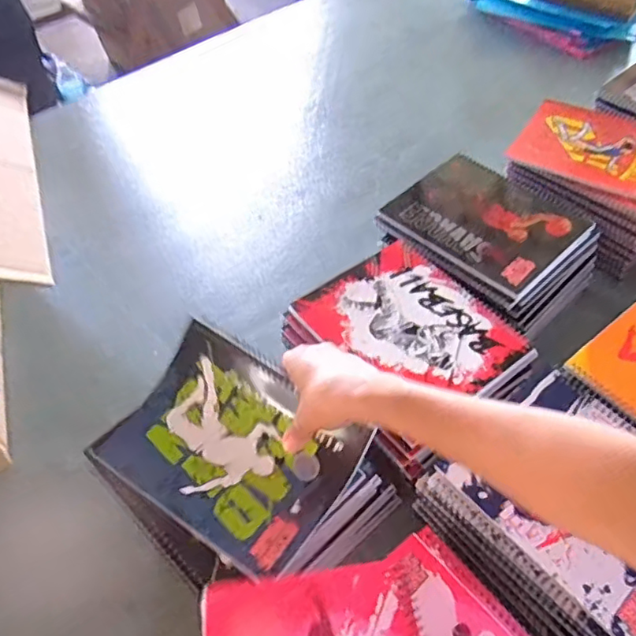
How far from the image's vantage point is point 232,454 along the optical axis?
0.488 m

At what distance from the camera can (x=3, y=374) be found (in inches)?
27.69

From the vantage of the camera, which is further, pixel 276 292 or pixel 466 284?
pixel 276 292

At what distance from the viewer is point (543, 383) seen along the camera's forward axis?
49.4cm

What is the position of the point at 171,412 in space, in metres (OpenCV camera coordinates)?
(-0.126, 0.084, 0.522)

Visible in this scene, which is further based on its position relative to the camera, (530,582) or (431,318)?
(431,318)

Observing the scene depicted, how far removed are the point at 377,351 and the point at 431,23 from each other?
89.7 cm

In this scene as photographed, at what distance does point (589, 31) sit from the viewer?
3.516ft

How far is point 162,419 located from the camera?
52.0 cm

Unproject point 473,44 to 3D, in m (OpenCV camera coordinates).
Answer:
(0.300, -0.521, 1.085)

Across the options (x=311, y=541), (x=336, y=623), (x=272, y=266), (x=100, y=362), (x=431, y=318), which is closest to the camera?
(x=336, y=623)

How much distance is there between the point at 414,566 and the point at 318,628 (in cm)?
9.0

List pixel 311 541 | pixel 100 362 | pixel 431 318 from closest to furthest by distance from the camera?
pixel 311 541 < pixel 431 318 < pixel 100 362

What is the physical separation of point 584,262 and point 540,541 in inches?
13.99

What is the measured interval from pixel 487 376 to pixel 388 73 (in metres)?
0.855

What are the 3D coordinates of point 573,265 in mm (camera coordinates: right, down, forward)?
(284, -59, 604)

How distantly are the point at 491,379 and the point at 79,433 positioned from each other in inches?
16.79

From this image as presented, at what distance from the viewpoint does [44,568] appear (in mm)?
555

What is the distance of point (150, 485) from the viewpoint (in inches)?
19.01

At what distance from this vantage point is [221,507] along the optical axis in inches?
18.15

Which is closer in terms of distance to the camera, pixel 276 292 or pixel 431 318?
pixel 431 318

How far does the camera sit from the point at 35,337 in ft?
2.425

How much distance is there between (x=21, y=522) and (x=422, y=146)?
72.5 cm
